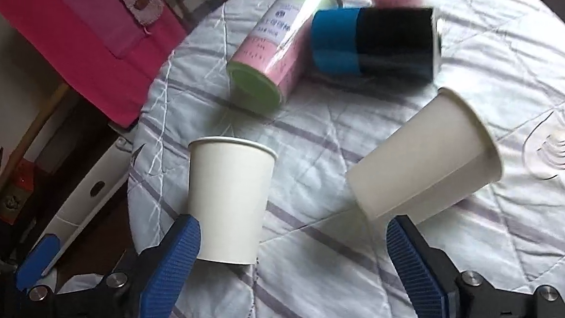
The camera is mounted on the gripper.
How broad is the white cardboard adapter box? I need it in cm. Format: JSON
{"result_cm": null}
Does this frame include the round table? Format: JSON
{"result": true}
How far from the camera would you say the tipped paper cup is? I need it in cm. Format: JSON
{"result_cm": 15.7}
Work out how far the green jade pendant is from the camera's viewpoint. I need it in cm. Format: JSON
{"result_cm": null}
Point to an upright white paper cup. Format: JSON
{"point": [230, 198]}
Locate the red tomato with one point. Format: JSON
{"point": null}
